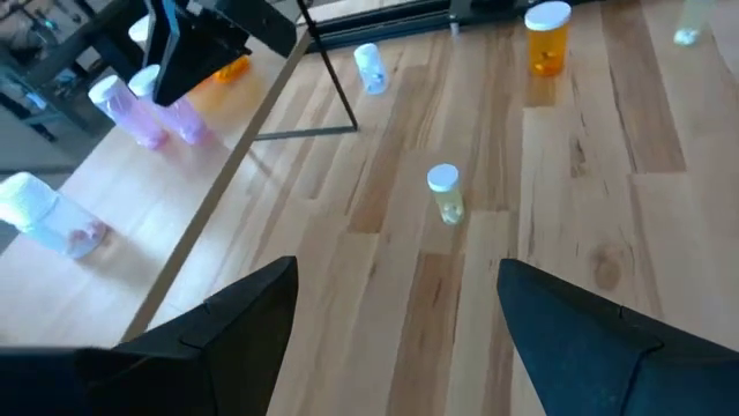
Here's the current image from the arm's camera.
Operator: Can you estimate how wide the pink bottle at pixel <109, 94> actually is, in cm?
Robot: 2.6
